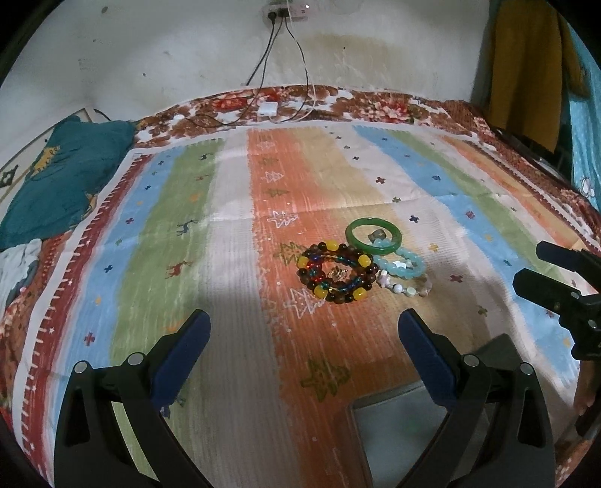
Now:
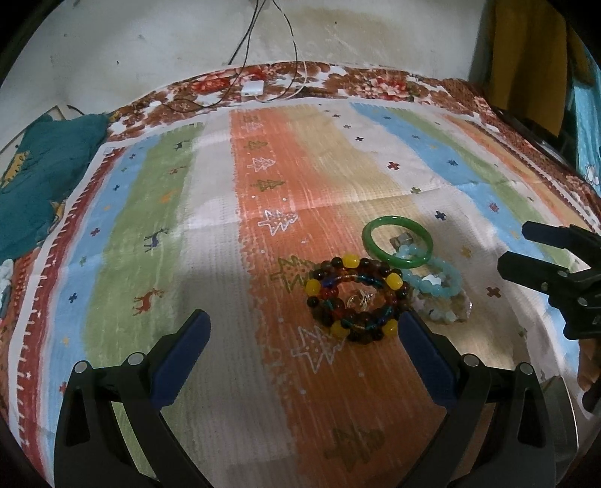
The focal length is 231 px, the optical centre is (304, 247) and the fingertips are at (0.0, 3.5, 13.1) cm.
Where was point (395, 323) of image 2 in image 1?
[364, 291]
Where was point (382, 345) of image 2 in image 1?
[352, 306]
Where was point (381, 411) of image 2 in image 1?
[348, 354]
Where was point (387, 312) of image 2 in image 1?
[356, 281]
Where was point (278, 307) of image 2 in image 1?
[277, 275]
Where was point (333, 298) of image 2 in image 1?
[317, 270]
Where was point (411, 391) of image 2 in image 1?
[374, 344]
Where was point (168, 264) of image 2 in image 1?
[196, 244]
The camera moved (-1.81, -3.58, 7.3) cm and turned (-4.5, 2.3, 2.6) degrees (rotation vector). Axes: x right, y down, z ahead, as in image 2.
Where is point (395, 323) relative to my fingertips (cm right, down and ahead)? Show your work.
In image 1: (364, 291)
Lens distortion: too large to triangulate
Depth ≈ 16.4 cm
Right of the camera ≈ 7.1 cm
Down from the camera ≈ 5.9 cm
Offset = (right, down, depth) - fingertips = (7.1, 5.9, 16.4) - (0.0, 3.5, 13.1) = (7.1, 2.4, 3.3) cm
Would the fingertips close on that exact spot? no
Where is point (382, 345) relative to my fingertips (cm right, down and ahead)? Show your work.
In image 1: (352, 306)
Lens distortion: too large to triangulate
Depth ≈ 15.9 cm
Right of the camera ≈ 6.0 cm
Down from the camera ≈ 7.5 cm
Offset = (right, down, depth) - fingertips = (6.0, 7.5, 15.9) - (0.0, 3.5, 13.1) = (6.0, 4.0, 2.8) cm
Would the fingertips close on that exact spot? no
